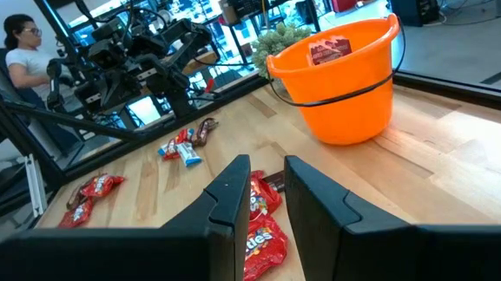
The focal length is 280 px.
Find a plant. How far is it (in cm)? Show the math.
Location: (272, 42)
Edges: (255, 64), (295, 25)
Size in pixels = sqrt((295 - 255)^2 + (64 - 25)^2) = 56 px
Physical size ≈ 12.1 cm
Depth = focal length * physical size / size in pixels = 280 * 12.1 / 56 = 60.5 cm
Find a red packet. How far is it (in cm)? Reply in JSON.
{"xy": [266, 238], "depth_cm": 29.6}
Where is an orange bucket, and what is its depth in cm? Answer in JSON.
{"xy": [346, 121], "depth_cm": 35.4}
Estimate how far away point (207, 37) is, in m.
0.905
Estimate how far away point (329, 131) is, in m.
0.374
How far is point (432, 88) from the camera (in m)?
0.424
